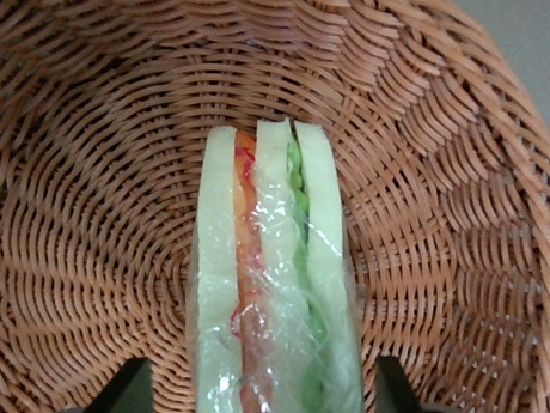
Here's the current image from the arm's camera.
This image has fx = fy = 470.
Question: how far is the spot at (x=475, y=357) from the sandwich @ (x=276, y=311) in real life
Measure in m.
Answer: 0.112 m

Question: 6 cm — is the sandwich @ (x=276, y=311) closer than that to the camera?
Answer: nope

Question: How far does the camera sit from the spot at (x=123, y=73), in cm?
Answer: 20.9 cm

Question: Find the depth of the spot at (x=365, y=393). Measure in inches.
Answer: 5.2 in

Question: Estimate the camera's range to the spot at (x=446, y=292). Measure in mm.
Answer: 206 mm

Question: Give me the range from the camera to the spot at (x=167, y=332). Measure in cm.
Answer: 22.4 cm

